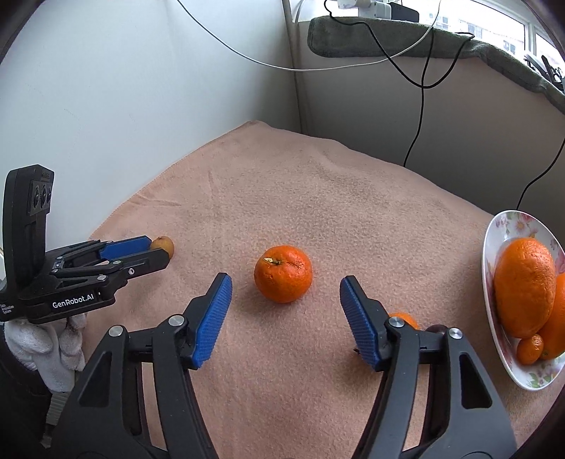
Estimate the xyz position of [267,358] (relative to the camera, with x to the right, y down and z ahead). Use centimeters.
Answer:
(-1.1, 9.1, 12.5)

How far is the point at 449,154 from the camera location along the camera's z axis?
27.4 centimetres

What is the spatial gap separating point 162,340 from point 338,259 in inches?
5.53

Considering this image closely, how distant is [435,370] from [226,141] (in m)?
0.37

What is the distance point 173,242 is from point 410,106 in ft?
1.29

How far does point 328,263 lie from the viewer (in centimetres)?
16.9

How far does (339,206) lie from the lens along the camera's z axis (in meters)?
0.20

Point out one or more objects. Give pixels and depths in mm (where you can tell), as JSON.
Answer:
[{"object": "floral plate", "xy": [494, 247]}, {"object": "mandarin", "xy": [283, 274], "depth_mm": 138}, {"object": "peach blanket", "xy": [353, 198], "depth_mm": 209}]

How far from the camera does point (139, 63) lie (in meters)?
0.18

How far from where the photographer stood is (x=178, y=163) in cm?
30.0

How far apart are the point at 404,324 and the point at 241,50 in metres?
0.41

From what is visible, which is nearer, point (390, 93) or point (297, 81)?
point (390, 93)

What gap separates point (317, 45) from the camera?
300mm

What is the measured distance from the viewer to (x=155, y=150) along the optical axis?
0.26m

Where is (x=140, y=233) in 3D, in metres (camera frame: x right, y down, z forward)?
(-0.173, 0.012, 0.221)

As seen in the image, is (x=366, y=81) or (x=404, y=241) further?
(x=366, y=81)

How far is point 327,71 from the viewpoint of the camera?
34.0 cm

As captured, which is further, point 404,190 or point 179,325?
point 404,190
